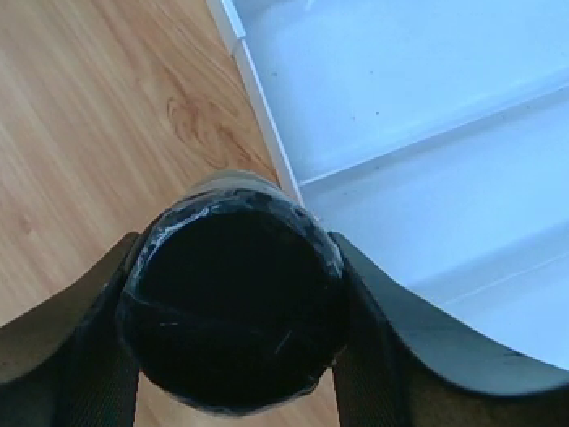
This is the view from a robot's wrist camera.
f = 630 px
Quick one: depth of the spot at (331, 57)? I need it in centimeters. 33.6 centimeters
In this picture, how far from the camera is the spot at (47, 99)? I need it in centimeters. 31.3 centimeters
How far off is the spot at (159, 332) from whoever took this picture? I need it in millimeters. 110 millimeters
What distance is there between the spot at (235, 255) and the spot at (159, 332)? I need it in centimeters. 1.9 centimeters
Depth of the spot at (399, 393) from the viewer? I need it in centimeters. 8.3 centimeters
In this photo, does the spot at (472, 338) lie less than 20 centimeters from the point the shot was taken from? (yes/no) Yes
